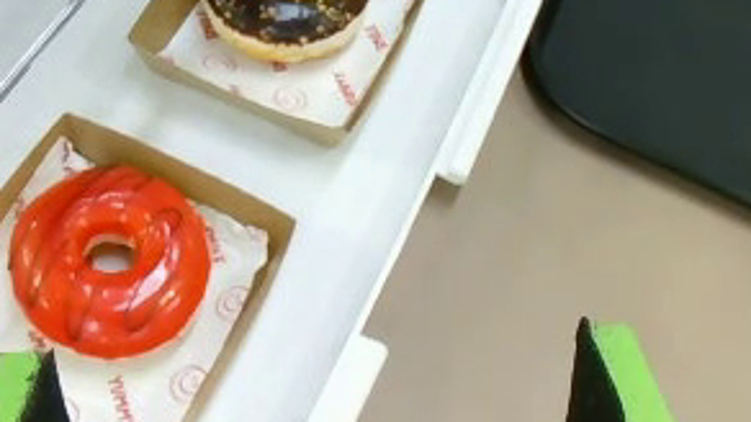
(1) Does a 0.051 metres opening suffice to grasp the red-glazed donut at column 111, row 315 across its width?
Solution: No
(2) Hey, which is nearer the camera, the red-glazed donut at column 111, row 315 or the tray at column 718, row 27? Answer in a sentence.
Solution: Depth-wise, of the red-glazed donut at column 111, row 315 and the tray at column 718, row 27, the nearer is the red-glazed donut.
